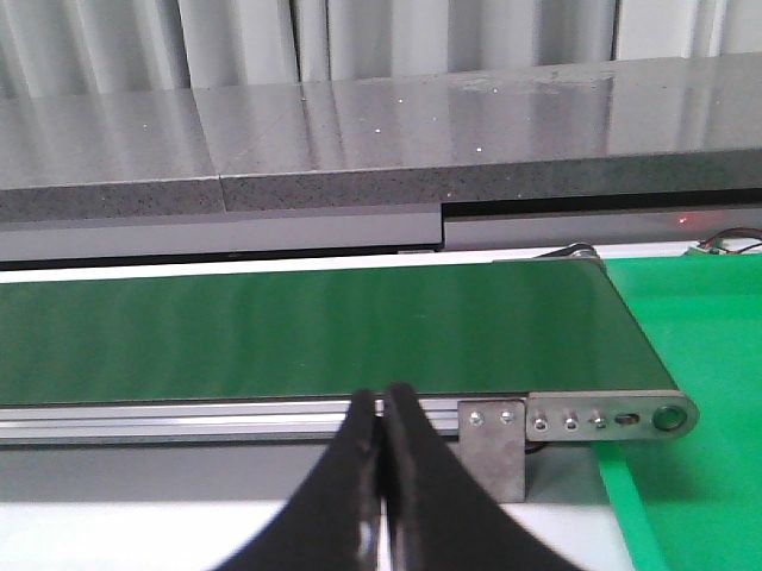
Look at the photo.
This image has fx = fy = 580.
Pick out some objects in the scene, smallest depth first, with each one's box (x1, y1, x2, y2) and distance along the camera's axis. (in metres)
green conveyor belt: [608, 256, 762, 571]; 0.315 m
green conveyor belt: [0, 259, 672, 406]; 0.352 m

